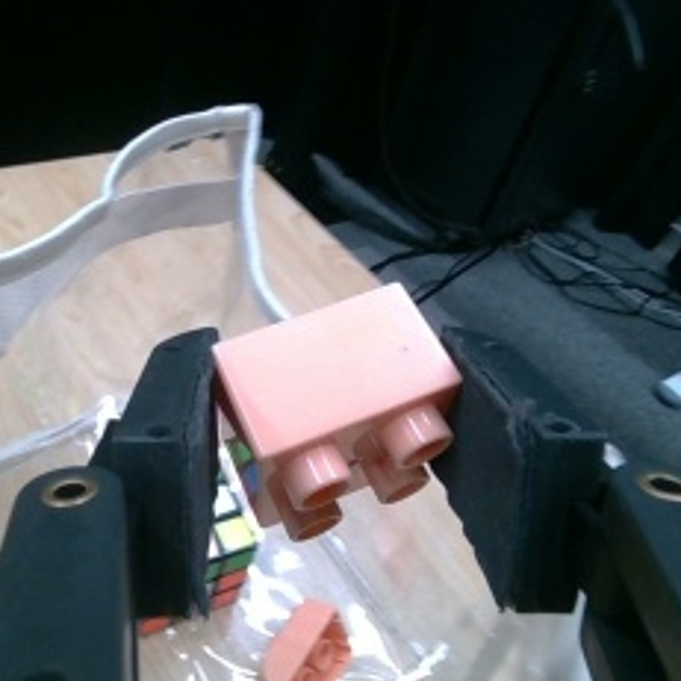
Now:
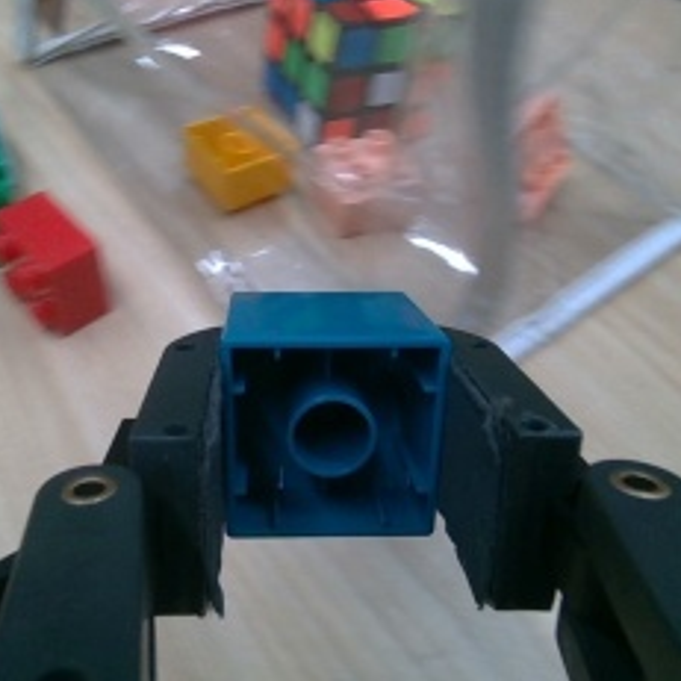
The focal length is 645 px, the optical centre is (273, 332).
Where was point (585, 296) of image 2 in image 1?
out of view
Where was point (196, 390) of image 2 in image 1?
on the gripper
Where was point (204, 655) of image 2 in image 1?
out of view
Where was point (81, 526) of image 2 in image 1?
on the gripper
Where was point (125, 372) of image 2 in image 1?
out of view
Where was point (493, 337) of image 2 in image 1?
out of view
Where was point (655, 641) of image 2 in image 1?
on the gripper
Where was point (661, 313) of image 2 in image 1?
out of view
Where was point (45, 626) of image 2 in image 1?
on the gripper
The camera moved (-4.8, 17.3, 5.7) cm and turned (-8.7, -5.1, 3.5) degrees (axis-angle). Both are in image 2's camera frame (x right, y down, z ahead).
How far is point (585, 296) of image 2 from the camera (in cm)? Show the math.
In image 1: out of view, so can't triangulate
Estimated depth ≈ 23.1 cm
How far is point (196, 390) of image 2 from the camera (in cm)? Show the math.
In image 1: it moves with the camera, so can't triangulate
Estimated depth ≈ 8.2 cm
